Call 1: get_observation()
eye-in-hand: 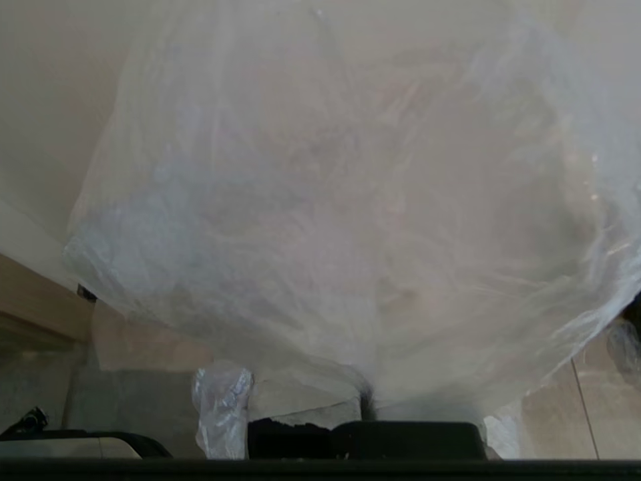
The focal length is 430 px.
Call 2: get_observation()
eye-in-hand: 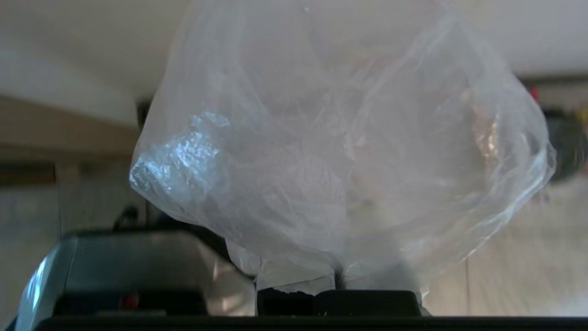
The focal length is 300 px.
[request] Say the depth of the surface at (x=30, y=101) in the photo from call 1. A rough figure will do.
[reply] 0.41 metres
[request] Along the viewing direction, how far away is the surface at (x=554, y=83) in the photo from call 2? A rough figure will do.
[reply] 0.69 metres
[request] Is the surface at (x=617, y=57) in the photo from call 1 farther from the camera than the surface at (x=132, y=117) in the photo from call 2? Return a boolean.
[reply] False
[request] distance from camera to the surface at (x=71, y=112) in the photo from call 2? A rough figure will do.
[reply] 0.52 metres
